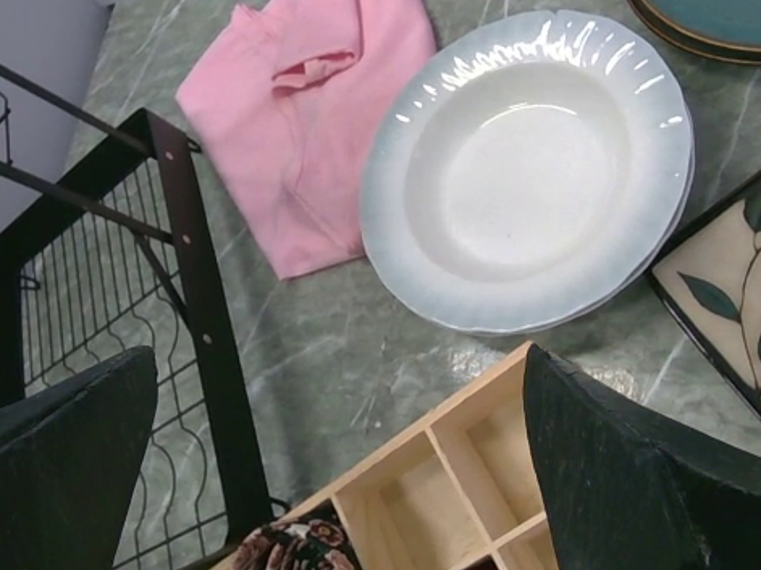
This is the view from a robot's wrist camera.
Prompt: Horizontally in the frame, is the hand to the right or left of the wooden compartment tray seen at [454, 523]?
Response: left

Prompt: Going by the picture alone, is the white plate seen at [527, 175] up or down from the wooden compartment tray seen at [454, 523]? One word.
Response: up

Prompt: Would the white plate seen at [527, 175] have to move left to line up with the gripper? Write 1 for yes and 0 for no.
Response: 1

